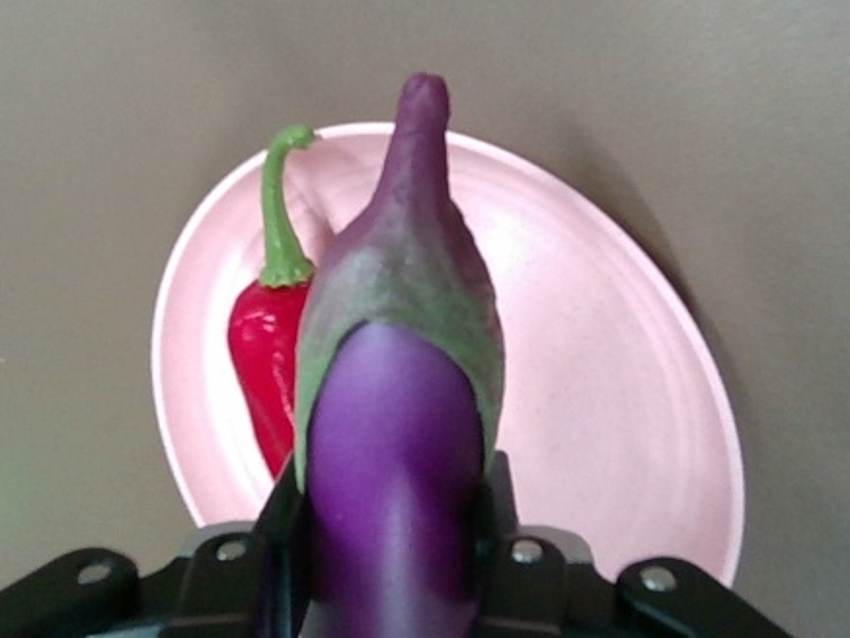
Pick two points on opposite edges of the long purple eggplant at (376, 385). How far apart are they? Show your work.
Physical size ≈ 3.8 cm
Endpoints: (297, 385), (502, 385)
Size in pixels = 502 - 297 = 205 px
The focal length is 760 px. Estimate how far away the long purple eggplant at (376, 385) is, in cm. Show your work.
Distance from the camera = focal length × physical size / size in pixels = 760 × 3.8 / 205 = 14.1 cm
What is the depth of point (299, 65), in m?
0.25
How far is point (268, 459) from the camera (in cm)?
23.8
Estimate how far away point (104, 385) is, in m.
0.32
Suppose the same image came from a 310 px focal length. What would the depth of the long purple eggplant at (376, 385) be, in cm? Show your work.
Distance from the camera = focal length × physical size / size in pixels = 310 × 3.8 / 205 = 5.7 cm
